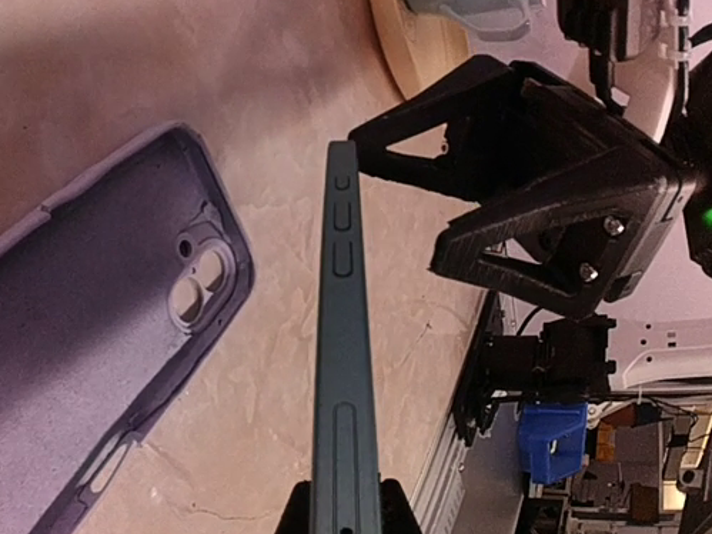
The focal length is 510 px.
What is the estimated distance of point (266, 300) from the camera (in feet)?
0.726

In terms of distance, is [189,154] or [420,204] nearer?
[189,154]

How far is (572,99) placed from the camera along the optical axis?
0.183 m

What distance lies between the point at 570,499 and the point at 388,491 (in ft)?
13.000

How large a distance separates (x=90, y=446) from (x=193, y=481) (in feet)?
0.170

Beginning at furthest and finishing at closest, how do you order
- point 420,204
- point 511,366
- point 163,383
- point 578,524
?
point 578,524 > point 511,366 > point 420,204 > point 163,383

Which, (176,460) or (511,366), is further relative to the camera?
(511,366)

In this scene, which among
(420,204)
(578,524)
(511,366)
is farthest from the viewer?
(578,524)

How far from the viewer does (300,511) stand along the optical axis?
0.080m

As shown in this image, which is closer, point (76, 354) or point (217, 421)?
point (76, 354)

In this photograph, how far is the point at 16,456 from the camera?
0.370 feet

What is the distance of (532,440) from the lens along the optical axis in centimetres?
77.7

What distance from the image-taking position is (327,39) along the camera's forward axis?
0.273 meters

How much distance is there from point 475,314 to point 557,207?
417mm

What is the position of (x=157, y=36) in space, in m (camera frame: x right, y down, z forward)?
(-0.073, -0.085, 0.162)

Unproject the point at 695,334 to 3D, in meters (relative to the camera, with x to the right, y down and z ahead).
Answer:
(0.328, 0.067, 0.409)

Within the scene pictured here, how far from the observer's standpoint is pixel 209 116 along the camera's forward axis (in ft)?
0.621

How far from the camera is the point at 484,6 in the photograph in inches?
13.41

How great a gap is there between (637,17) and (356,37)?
0.207 meters

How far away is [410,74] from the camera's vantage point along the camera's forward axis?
0.332m

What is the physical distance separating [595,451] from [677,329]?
3.746 metres

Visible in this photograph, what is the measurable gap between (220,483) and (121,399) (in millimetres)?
64

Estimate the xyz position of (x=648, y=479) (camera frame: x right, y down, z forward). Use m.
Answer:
(2.247, 1.632, 3.193)
